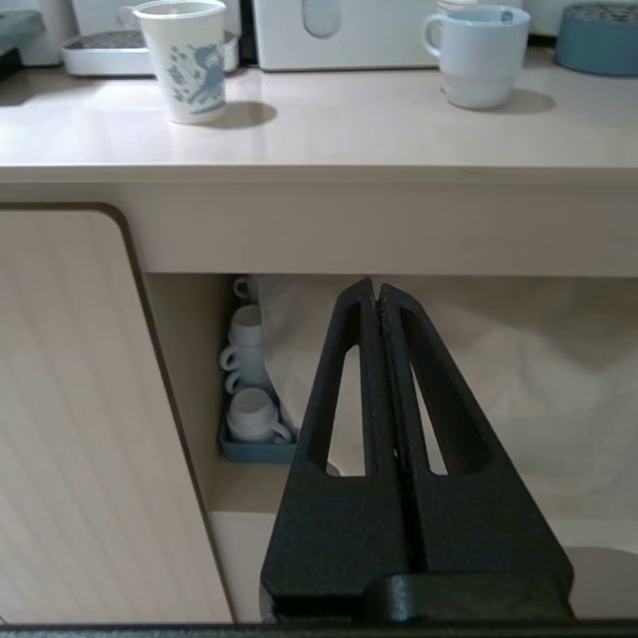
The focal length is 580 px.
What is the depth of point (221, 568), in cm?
87.5
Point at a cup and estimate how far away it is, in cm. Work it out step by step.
Location: (481, 50)
Edge pixels: (437, 57), (524, 57)
Span in pixels = 524 − 437 = 87 px
True span ≈ 7.8 cm
Depth = focal length × true span / span in pixels = 580 × 7.8 / 87 = 52.0 cm
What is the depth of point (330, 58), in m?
0.627
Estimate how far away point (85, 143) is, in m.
0.492
